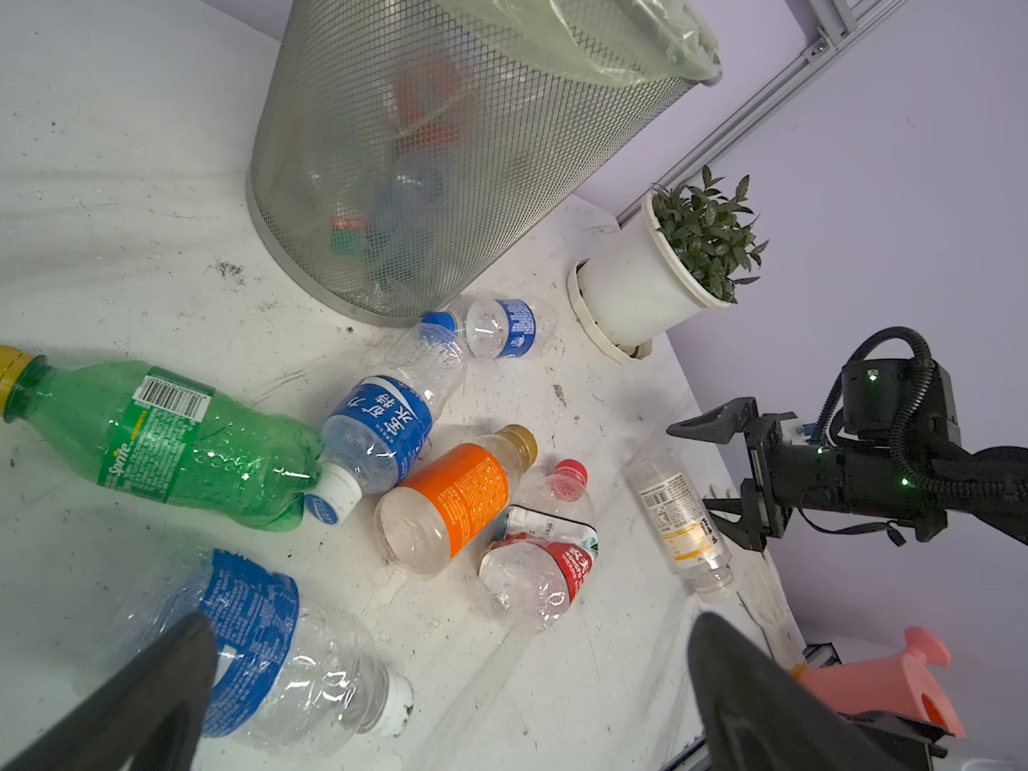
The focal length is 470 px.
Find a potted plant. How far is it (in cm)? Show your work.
Position in the image: (665, 268)
Edge pixels: (641, 201), (696, 312)
Size in the image = √((696 - 641)² + (312 - 201)²) = 124 px
Actual size ≈ 14.3 cm
Depth = focal length · actual size / size in the image = 470 · 14.3 / 124 = 54.2 cm
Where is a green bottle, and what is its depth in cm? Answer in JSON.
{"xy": [141, 427], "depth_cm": 22.2}
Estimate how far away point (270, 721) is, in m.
0.21
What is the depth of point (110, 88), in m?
0.36
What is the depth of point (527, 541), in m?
0.36
